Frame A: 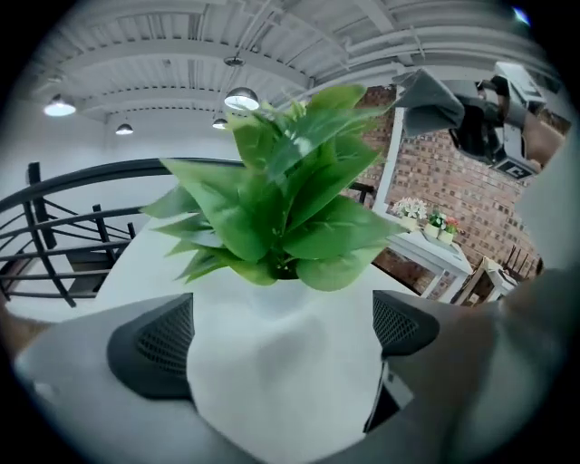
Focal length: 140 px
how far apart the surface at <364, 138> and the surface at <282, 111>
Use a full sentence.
The surface at <364, 138> and the surface at <282, 111> are 244 cm apart.
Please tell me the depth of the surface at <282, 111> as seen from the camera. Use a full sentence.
In camera coordinates, the surface at <282, 111> has a depth of 274 cm.
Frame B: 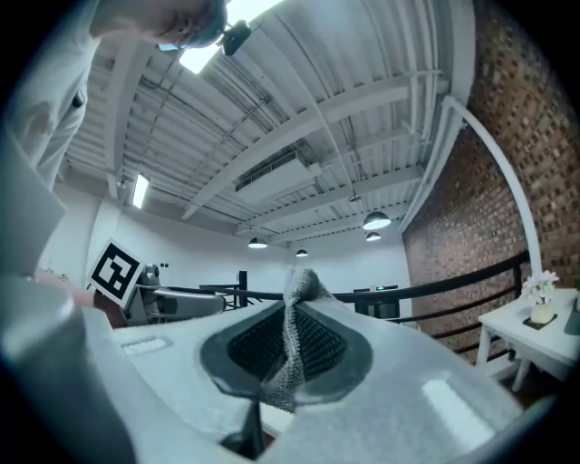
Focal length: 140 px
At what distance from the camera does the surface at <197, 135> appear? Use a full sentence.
In this image, the depth of the surface at <197, 135> is roughly 146 cm.
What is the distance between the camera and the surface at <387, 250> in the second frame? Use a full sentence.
The surface at <387, 250> in the second frame appears at a camera distance of 489 cm.
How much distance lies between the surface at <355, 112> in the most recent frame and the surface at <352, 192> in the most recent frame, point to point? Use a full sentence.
The vector from the surface at <355, 112> in the most recent frame to the surface at <352, 192> in the most recent frame has a length of 182 cm.
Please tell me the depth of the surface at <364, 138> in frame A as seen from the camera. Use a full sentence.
The photo places the surface at <364, 138> in frame A at a depth of 146 cm.
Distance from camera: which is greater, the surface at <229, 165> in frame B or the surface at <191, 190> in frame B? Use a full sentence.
As for the surface at <229, 165> in frame B and the surface at <191, 190> in frame B, the farther away is the surface at <191, 190> in frame B.
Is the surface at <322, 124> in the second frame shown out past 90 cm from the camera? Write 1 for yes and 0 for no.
1
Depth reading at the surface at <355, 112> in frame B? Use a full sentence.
Judging by eye, the surface at <355, 112> in frame B is 109 cm from the camera.
